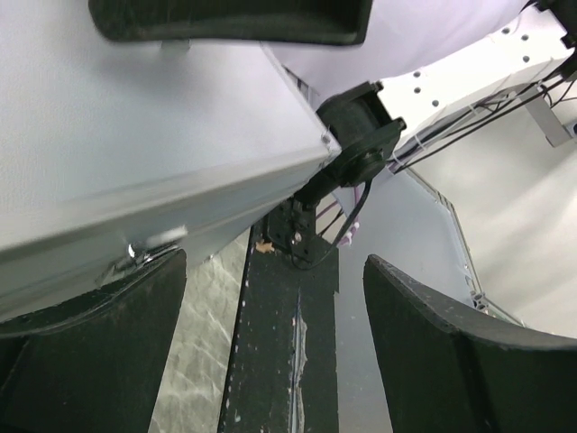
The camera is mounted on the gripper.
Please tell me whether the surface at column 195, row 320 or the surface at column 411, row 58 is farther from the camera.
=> the surface at column 411, row 58
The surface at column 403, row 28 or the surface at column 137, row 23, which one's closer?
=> the surface at column 137, row 23
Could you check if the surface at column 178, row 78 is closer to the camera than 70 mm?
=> nope
